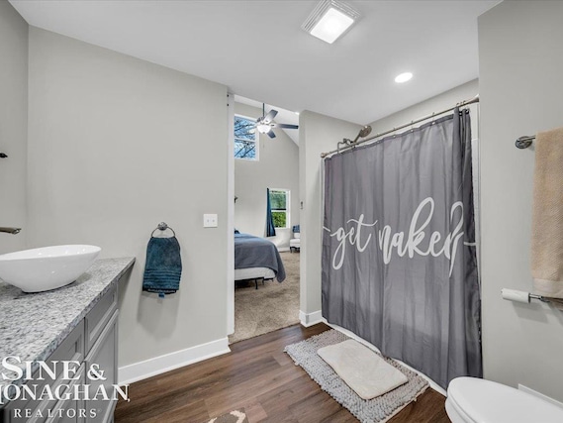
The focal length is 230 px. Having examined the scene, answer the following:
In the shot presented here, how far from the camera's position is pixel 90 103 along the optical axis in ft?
5.45

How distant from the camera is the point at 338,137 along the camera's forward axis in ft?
9.15

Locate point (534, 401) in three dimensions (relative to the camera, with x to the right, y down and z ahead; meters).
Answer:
(1.05, 0.79, 0.90)

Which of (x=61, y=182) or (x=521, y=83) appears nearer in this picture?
(x=521, y=83)

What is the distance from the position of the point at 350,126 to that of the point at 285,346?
263cm

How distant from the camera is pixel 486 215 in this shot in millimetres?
1280

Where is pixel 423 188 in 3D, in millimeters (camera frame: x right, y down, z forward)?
(1059, -169, 1629)

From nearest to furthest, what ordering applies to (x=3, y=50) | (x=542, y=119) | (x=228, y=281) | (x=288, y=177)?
(x=542, y=119) < (x=3, y=50) < (x=228, y=281) < (x=288, y=177)

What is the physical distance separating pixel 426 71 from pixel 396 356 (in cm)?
236

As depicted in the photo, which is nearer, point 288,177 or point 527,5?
point 527,5

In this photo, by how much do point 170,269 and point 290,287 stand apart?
234 centimetres

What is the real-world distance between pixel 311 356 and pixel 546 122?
85.5 inches

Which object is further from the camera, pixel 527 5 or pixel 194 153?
pixel 194 153

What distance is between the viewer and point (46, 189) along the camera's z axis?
1549 millimetres

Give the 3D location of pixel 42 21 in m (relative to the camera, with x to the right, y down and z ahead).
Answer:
(-1.50, -1.20, 1.49)

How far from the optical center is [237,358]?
1.98 meters

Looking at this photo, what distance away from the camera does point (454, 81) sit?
6.39ft

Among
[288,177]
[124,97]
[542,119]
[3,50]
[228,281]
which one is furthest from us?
[288,177]

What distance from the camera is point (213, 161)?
206 centimetres

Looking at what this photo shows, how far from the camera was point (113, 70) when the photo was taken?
5.68 ft

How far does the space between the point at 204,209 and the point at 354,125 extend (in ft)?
7.13

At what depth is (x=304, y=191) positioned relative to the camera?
2606 mm

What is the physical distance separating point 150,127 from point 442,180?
7.27 feet
